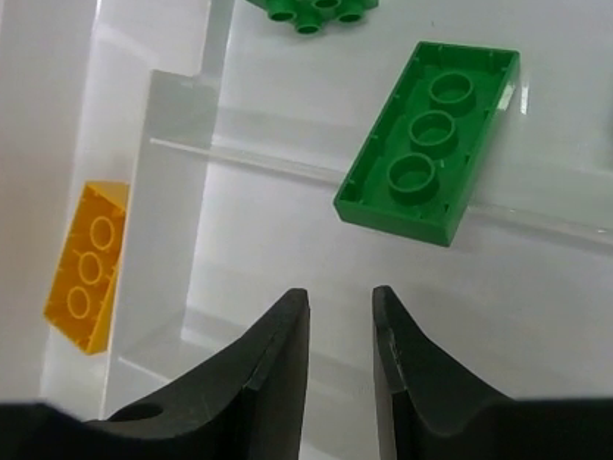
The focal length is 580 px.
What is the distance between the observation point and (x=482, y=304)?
7.04 inches

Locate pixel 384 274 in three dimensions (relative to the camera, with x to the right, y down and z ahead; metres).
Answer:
(0.027, 0.015, 0.196)

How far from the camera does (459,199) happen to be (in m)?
0.141

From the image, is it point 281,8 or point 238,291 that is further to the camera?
point 238,291

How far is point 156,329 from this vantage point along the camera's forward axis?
0.747ft

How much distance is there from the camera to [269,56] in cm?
21.6

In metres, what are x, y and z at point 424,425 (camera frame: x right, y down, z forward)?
(0.013, 0.021, 0.062)

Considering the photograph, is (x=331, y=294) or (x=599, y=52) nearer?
(x=599, y=52)

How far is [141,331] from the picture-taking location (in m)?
0.221

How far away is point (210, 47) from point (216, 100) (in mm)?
20

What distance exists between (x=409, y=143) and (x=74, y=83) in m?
0.172

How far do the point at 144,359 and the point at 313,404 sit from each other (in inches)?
2.54

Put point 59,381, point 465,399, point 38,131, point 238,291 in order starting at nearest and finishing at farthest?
1. point 465,399
2. point 238,291
3. point 38,131
4. point 59,381

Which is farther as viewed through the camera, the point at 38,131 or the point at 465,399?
the point at 38,131

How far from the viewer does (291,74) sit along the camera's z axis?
0.211m

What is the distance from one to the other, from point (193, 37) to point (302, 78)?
56 mm

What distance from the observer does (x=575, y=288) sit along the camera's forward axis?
0.539 feet

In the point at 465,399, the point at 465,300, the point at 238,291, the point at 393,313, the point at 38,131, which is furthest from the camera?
the point at 38,131

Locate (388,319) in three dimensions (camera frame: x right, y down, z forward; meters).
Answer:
(0.017, 0.018, 0.117)

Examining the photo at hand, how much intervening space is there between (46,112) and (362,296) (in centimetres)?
16.0

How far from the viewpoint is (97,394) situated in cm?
27.3

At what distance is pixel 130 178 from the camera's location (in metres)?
0.257

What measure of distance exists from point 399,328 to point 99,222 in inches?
6.37
